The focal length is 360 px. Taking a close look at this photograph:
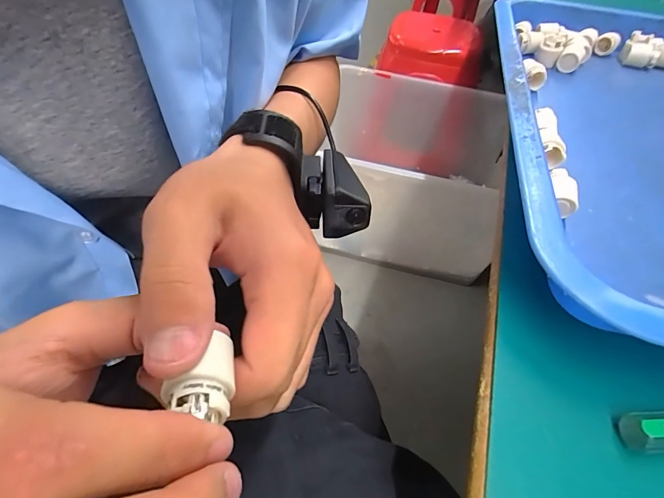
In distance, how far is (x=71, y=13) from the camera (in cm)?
16.6

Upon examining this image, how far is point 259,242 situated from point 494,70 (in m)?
2.271

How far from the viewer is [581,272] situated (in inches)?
6.21

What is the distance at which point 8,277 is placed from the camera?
7.64 inches

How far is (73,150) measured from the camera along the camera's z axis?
19.8 cm

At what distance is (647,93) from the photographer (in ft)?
1.221

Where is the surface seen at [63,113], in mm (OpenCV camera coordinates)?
(-140, -71, 188)

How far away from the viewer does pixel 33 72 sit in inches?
6.80

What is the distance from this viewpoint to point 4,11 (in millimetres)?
150

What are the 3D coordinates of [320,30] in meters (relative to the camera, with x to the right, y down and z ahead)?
(-0.009, -0.181, 0.298)

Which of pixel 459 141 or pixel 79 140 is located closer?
pixel 79 140

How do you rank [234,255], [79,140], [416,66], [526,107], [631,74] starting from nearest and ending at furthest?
[234,255], [79,140], [526,107], [631,74], [416,66]

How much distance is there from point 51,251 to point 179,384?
0.517ft

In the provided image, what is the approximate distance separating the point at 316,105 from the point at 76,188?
16.5 centimetres

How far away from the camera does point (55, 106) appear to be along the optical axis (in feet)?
0.608

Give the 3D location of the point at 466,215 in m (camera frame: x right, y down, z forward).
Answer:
(0.437, -0.109, 1.171)

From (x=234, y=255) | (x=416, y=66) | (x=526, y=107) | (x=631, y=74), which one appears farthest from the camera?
(x=416, y=66)

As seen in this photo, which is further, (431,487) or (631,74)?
(631,74)

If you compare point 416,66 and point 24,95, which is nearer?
point 24,95

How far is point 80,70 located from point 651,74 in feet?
1.696

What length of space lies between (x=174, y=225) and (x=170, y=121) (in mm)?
91

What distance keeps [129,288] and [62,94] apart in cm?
11.6

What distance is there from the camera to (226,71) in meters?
0.214
